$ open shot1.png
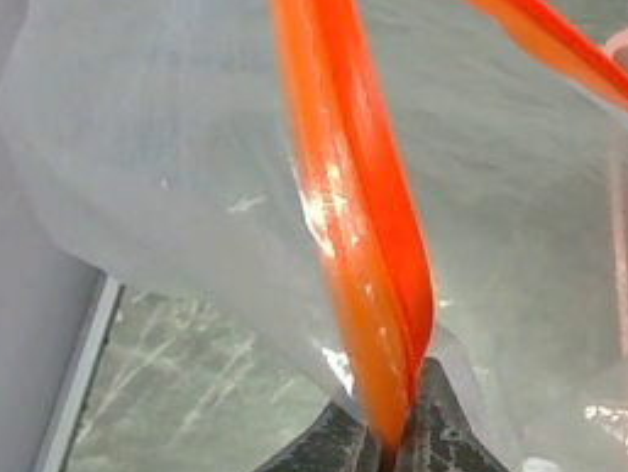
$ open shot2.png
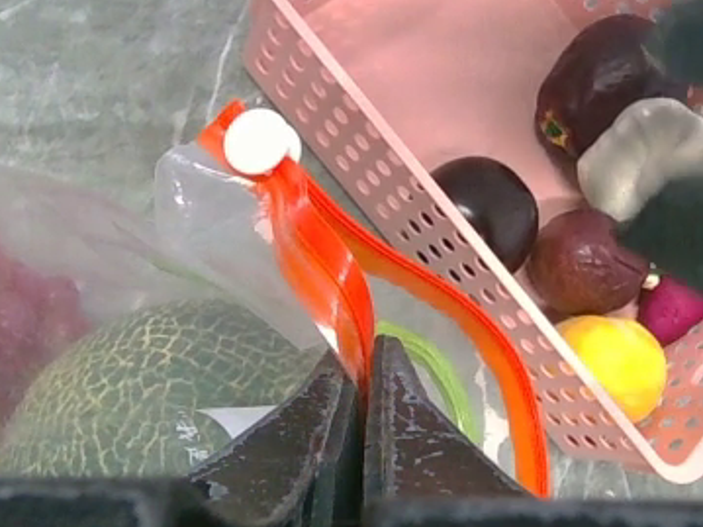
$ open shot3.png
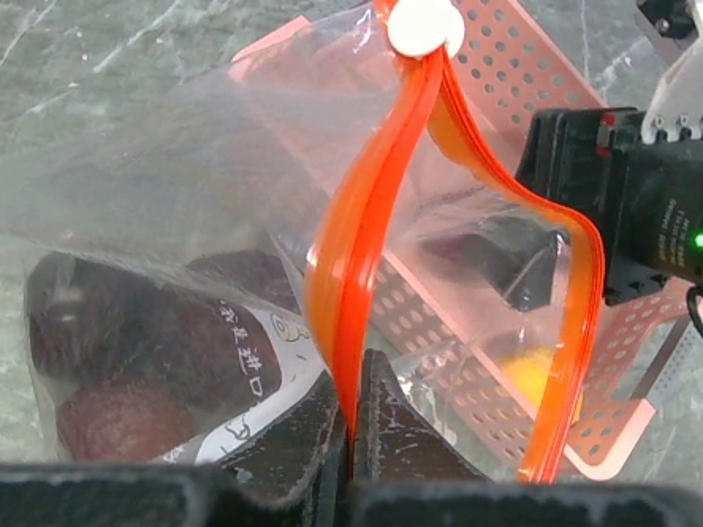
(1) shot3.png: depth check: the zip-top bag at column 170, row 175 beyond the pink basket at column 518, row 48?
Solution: no
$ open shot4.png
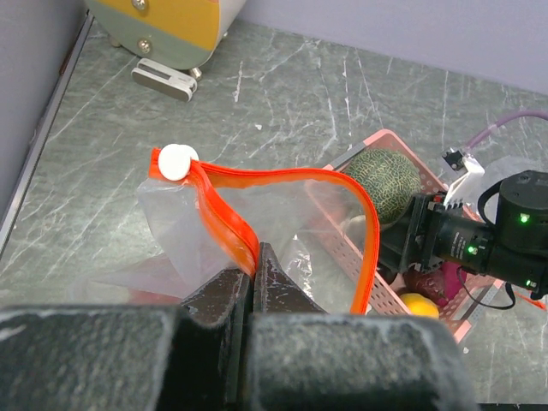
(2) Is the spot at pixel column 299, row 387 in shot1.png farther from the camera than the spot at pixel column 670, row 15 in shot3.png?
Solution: yes
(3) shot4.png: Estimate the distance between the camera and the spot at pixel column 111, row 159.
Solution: 51.3 cm
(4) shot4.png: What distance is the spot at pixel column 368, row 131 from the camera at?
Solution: 66.4 cm
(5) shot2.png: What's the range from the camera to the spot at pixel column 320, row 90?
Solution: 33.4 cm
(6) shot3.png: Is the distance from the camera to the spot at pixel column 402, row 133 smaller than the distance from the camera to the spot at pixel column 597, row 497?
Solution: no
